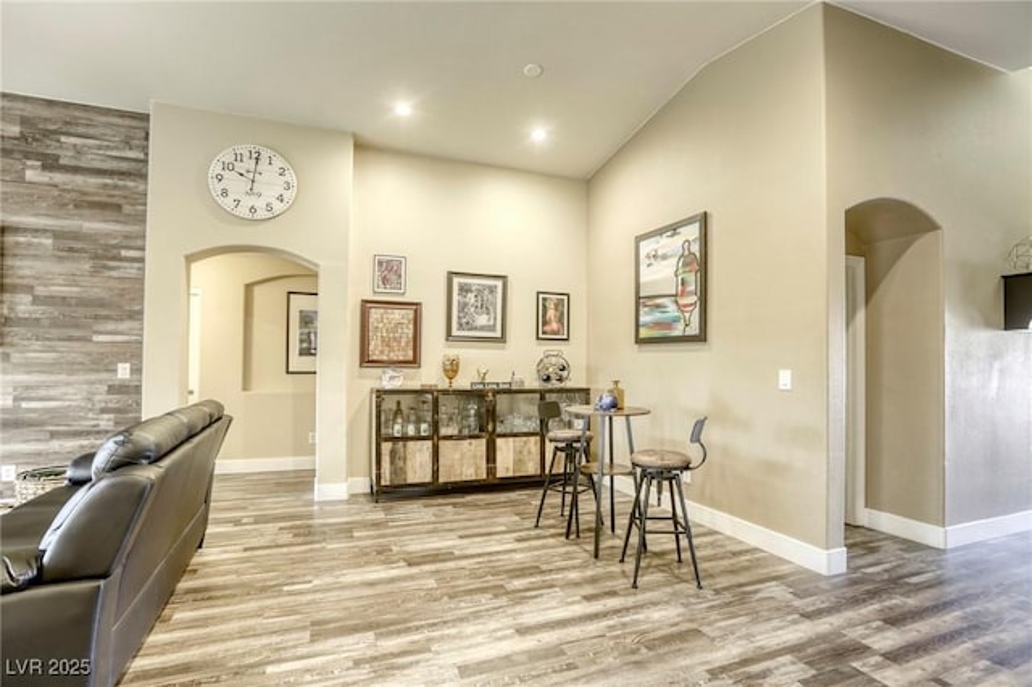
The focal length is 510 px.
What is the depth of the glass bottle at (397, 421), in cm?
480.1
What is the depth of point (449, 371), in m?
5.090
